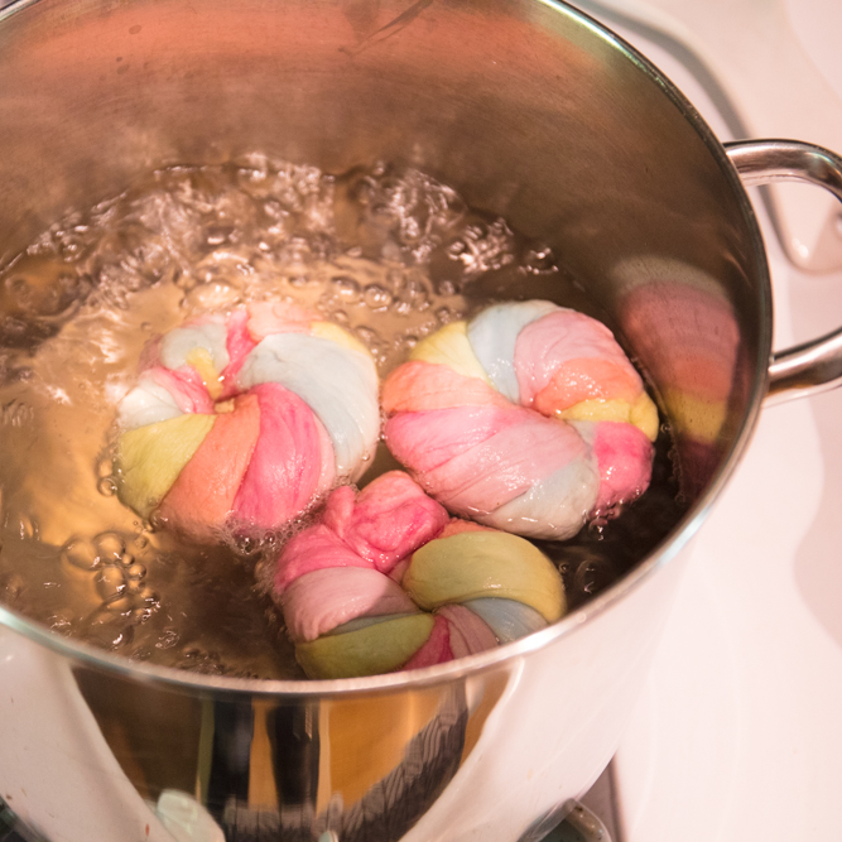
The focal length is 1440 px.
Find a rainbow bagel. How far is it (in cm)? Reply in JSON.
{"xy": [408, 585], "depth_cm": 44.5}
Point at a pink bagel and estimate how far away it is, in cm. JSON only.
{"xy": [524, 419], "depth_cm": 48.3}
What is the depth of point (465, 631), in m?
0.41
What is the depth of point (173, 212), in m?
0.57
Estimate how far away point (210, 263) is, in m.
0.56
